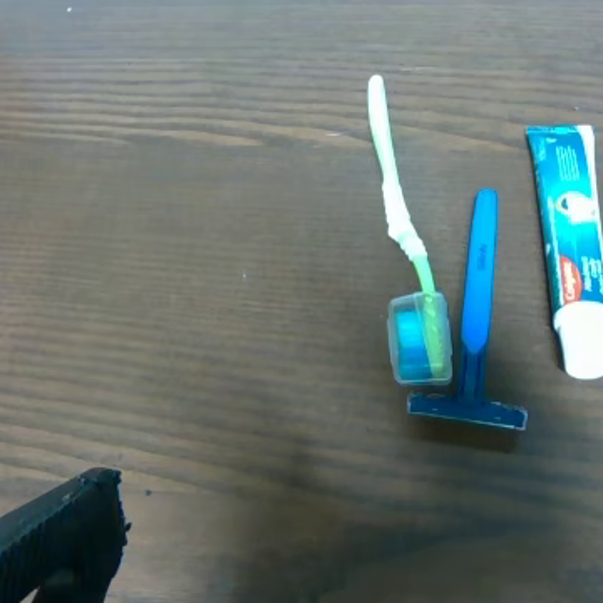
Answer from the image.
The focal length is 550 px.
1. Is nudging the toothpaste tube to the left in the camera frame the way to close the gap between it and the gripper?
yes
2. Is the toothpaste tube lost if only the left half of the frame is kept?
yes
